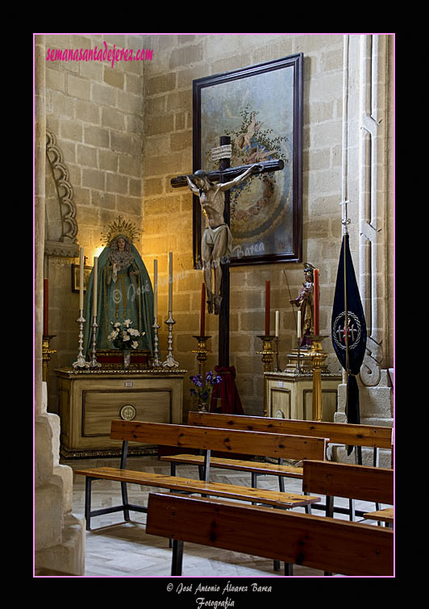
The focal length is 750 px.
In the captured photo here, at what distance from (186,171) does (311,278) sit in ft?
7.86

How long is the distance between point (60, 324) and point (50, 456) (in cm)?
506

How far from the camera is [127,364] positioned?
7.40 metres

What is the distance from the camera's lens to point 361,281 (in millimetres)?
6273

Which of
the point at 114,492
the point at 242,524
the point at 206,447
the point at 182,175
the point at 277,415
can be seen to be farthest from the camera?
the point at 182,175

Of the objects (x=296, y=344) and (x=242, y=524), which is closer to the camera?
(x=242, y=524)

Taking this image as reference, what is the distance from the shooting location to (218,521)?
95.1 inches

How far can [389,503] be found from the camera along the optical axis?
312 cm

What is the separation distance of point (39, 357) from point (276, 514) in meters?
1.16

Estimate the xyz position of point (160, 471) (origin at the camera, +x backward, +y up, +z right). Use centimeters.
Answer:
(-650, -145, -47)

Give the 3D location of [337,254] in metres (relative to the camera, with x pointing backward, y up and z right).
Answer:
(-7.34, 0.49, 1.21)

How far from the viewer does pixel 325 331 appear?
24.1 ft

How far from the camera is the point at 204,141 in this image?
27.9 feet

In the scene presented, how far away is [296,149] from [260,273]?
1332 millimetres

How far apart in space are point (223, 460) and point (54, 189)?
4.27m

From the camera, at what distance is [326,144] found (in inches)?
296

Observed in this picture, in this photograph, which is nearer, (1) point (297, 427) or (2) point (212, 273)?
(1) point (297, 427)

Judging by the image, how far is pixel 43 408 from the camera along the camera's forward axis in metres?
3.11

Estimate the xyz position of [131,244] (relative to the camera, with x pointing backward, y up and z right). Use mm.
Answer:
(-7992, 647, -884)

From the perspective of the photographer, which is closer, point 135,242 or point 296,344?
point 296,344

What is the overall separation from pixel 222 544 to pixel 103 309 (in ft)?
18.2

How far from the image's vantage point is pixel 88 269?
27.1 ft

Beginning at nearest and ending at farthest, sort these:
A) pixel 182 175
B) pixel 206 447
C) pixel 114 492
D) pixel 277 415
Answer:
pixel 206 447 → pixel 114 492 → pixel 277 415 → pixel 182 175
